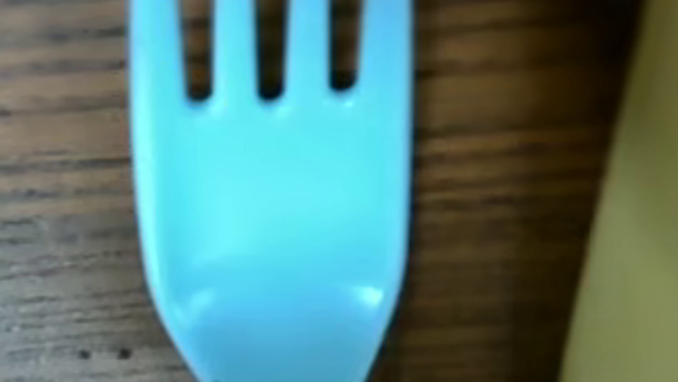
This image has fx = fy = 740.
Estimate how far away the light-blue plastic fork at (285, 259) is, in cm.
7.2
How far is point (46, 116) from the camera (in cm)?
6.9
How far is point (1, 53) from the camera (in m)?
0.066
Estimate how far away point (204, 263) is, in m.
0.071
